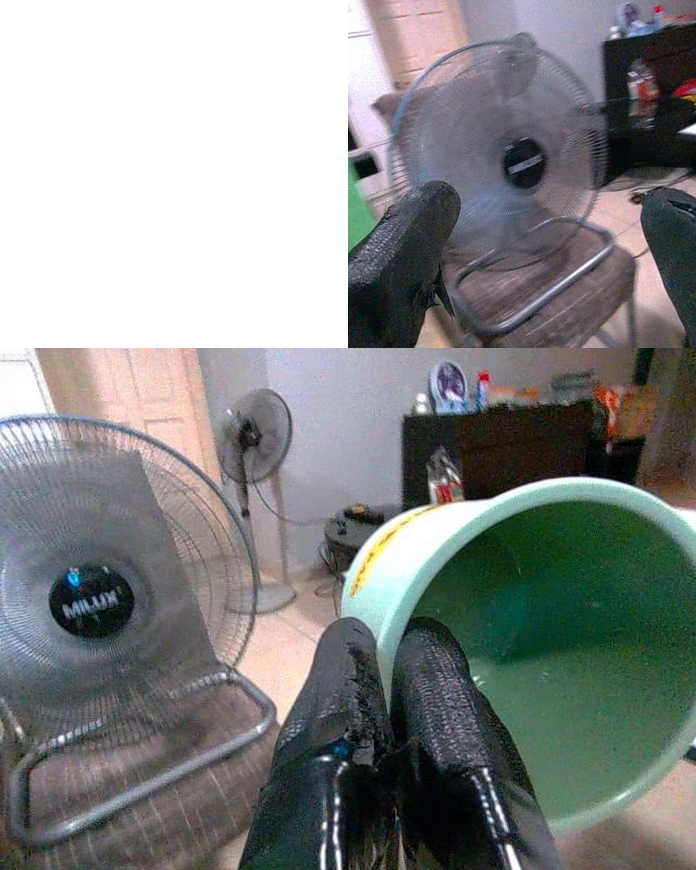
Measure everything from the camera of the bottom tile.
(1) Which is closer: the pale green mug at column 544, row 662, the spot at column 582, row 788?
Solution: spot at column 582, row 788
(2) what is distance of the spot at column 66, row 450 to the camera
Answer in inches.
Solution: 20.7
(3) What's the straight distance from the spot at column 21, row 692 over to the pale green mug at column 544, row 662 in inches?
Solution: 24.0
(4) Which one's further back, the spot at column 36, row 680 or the spot at column 273, row 711?
Solution: spot at column 273, row 711
(5) the spot at column 258, row 779 vs the spot at column 21, row 692, which is further away
Solution: spot at column 258, row 779
(6) what is distance between the spot at column 68, row 518 and the spot at column 36, row 680
Answer in inches.
Solution: 8.0
(7) Looking at this photo, what's the depth of the spot at column 68, row 518 in inches?
Solution: 20.7
(8) Compute the norm of the vector from the spot at column 273, row 711 to the spot at column 582, row 788. Answer in inches.
Solution: 26.5
